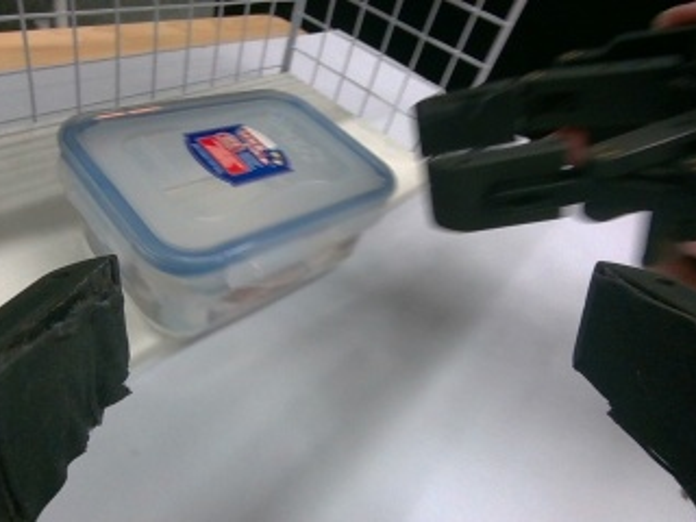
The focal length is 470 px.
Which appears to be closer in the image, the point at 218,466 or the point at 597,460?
the point at 218,466

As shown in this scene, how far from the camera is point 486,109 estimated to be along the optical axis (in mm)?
189

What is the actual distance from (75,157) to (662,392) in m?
0.177

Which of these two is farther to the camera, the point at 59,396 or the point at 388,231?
the point at 388,231

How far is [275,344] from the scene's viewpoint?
0.210 meters

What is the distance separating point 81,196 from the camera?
15.9cm

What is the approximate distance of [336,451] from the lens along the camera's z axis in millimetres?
184

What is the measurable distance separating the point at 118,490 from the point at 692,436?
0.506 ft

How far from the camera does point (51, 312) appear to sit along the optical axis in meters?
0.063

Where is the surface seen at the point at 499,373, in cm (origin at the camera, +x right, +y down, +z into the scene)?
(7.5, 5.6, 24.4)

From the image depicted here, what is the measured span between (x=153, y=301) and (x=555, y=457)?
0.186 meters

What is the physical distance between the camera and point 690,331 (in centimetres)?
7.3

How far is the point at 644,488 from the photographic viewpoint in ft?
0.729

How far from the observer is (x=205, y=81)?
1.108 feet

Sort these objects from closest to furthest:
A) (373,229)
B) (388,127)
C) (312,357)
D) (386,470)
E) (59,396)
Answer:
(59,396)
(386,470)
(312,357)
(373,229)
(388,127)

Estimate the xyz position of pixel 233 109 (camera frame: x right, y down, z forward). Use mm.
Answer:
(-53, -70, 215)

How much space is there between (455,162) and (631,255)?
11.69 inches

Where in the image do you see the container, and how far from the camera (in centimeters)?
(220,201), 16.7 centimeters
